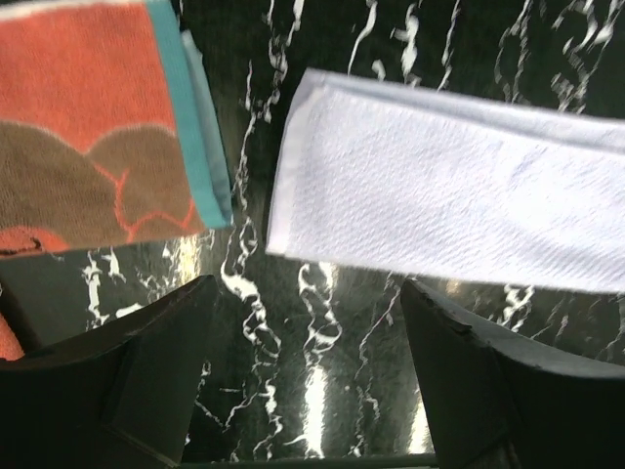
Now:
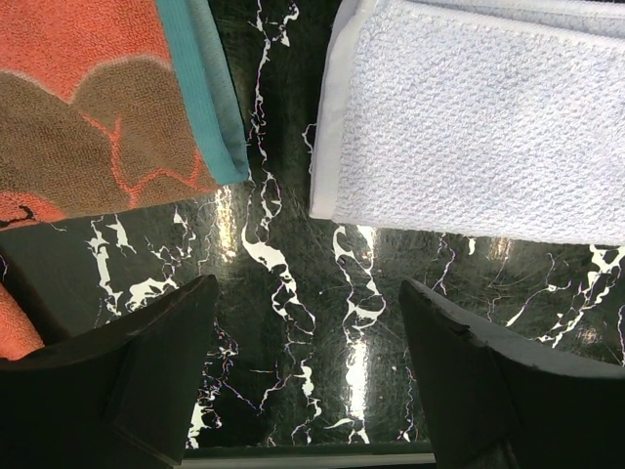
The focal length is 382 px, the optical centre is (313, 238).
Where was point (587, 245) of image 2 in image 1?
[500, 285]
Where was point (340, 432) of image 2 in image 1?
[298, 447]
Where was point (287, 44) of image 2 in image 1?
[269, 120]
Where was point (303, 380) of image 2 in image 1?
[266, 398]
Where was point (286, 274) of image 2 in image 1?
[258, 303]
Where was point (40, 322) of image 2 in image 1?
[26, 342]
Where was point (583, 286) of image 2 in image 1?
[502, 319]
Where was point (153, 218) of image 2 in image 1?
[145, 251]
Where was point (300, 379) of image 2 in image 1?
[264, 398]
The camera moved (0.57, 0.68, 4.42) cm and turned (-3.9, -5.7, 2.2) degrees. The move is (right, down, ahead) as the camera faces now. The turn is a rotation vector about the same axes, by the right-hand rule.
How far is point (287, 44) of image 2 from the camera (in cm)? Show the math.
Match in image 1: (269, 120)
Lens distortion: small
With the camera's turn undone = (269, 120) rotated by (3.9, 5.7, -2.2) degrees = (302, 93)
Shift in y = 93 − 44 = 49 px
Pixels from centre = 93 − 238 = -145 px
Depth = (focal length × move down − pixels from centre × move ahead) / shift = (382 × 0.68 − (-145) × 4.42) / 49 = (259.76 − (-640.9)) / 49 = 900.66 / 49 = 18.4 cm
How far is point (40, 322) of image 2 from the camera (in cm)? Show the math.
Match in image 1: (26, 342)
Lens distortion: small
With the camera's turn undone = (26, 342) rotated by (3.9, 5.7, -2.2) degrees = (89, 318)
Shift in x = 89 − 40 = 49 px
Pixels from centre = 89 − 313 = -224 px
Depth = (focal length × move right − pixels from centre × move ahead) / shift = (382 × 0.57 − (-224) × 4.42) / 49 = (217.74 − (-990.08)) / 49 = 1207.82 / 49 = 24.6 cm
